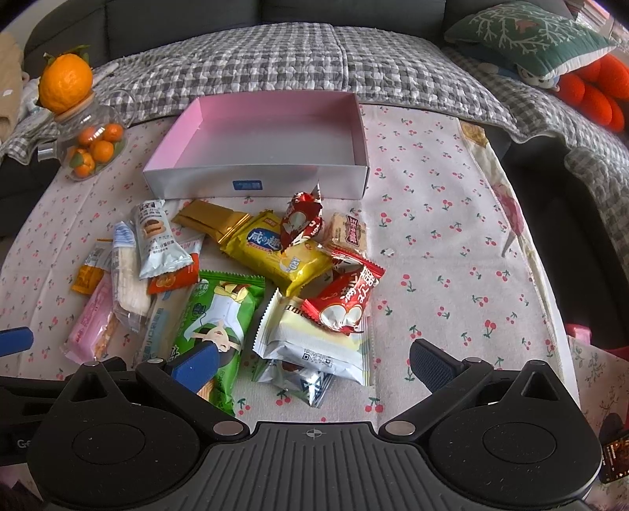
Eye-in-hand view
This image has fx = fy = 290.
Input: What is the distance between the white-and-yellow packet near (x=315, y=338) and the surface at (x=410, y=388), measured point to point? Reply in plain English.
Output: Around 8.3 centimeters.
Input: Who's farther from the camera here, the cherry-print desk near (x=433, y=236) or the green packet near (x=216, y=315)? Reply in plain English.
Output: That would be the cherry-print desk.
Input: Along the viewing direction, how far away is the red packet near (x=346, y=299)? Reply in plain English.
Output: The red packet near (x=346, y=299) sits about 21.0 centimeters away.
